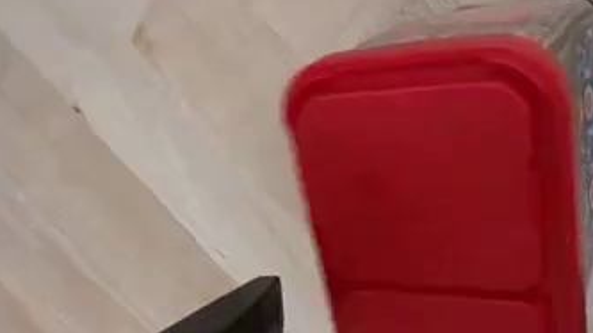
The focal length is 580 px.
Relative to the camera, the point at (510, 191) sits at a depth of 77 millimetres.
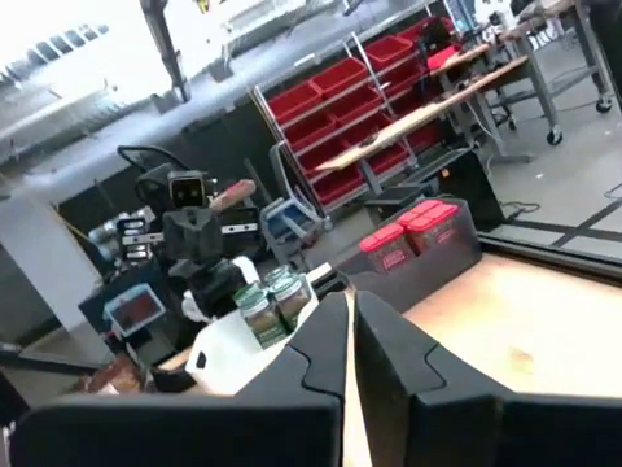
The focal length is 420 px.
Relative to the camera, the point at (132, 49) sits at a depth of 3918 millimetres.
